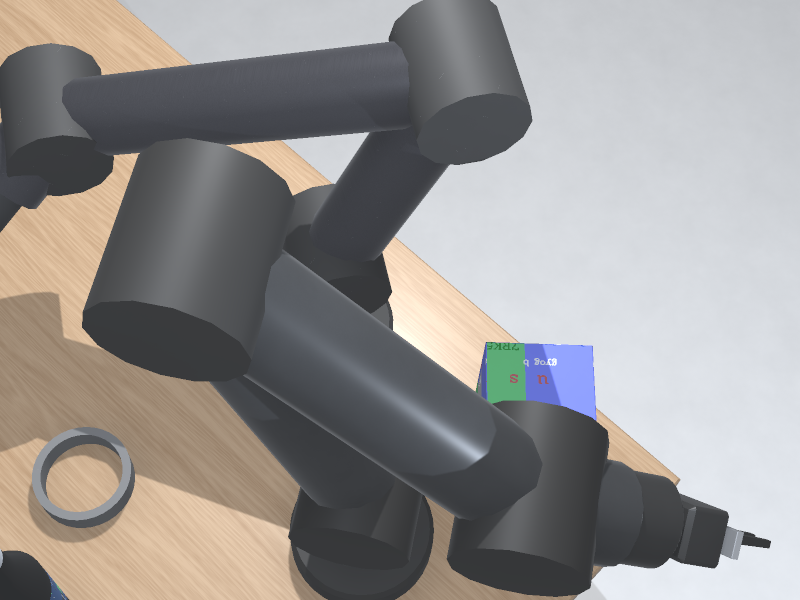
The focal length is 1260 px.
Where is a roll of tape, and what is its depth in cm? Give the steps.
Location: (71, 442)
Opposite edges: (38, 500), (128, 455)
Apparent size = √((128 - 38)² + (500 - 455)²) = 101 px
Real size ≈ 9.1 cm
Distance from the camera = focal length · real size / apparent size = 1260 · 9.1 / 101 = 113.5 cm
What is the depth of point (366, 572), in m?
1.134
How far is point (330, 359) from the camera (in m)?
0.764
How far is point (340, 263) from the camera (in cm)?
108.1
